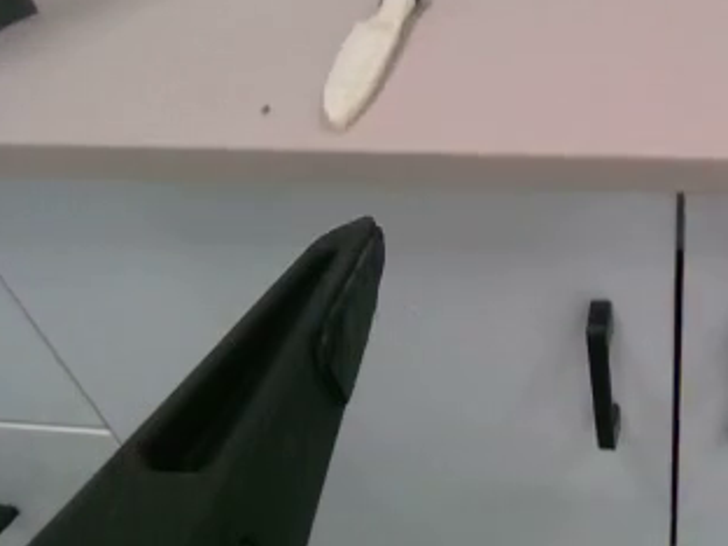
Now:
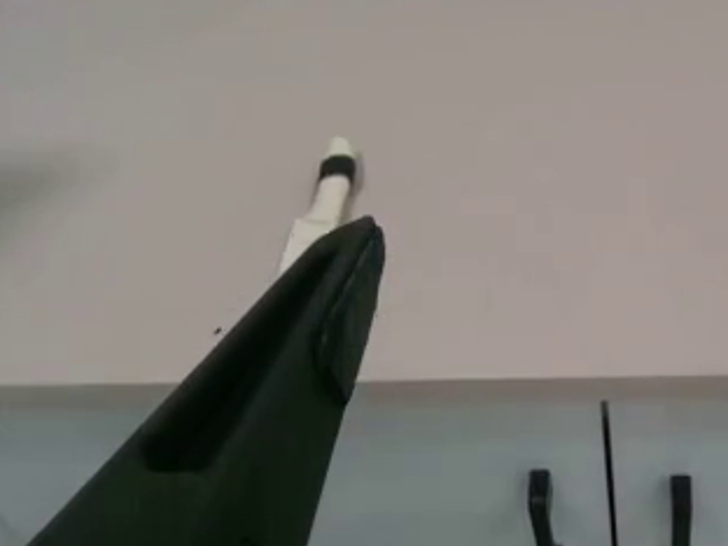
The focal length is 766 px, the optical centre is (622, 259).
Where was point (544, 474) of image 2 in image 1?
[606, 306]
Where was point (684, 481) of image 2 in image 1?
out of view
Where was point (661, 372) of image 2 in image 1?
out of view
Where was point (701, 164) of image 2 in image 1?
out of view
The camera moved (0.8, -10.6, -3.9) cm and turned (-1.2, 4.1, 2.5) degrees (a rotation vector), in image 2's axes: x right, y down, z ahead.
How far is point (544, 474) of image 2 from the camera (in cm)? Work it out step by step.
Match in image 1: (606, 306)
Lens distortion: small
Without the rotation = (606, 306) rotated by (1.2, -4.1, -2.5) degrees = (553, 292)
Disparity in y = 292 - 474 = -182 px
Pixels from centre = 292 - 259 = 33 px
Depth = (focal length * move down - pixels from centre * move ahead) / disparity = (766 * (-10.6) - 33 * (-3.9)) / (-182) = (-8119.6 - (-128.7)) / (-182) = -7990.9 / (-182) = 43.9 cm
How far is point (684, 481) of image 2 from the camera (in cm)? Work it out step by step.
Match in image 1: out of view, so can't triangulate
Depth by eye: about 42.6 cm
